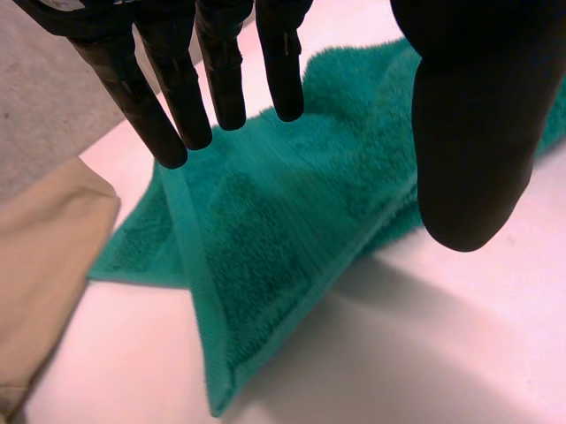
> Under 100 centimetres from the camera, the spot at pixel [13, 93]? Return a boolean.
True
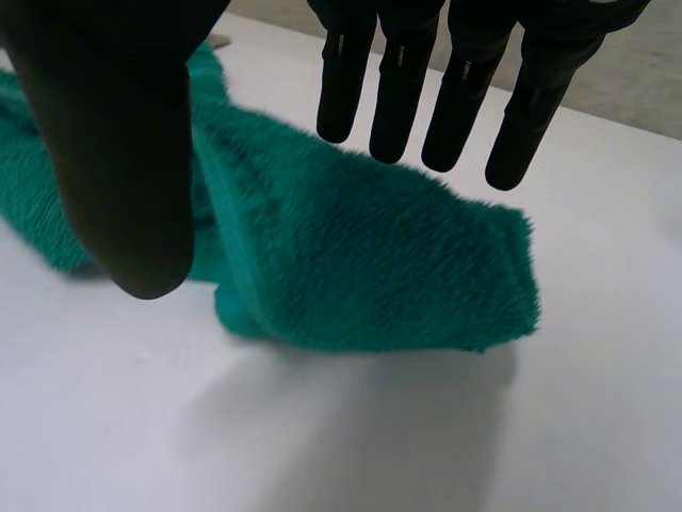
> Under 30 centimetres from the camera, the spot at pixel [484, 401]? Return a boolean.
True
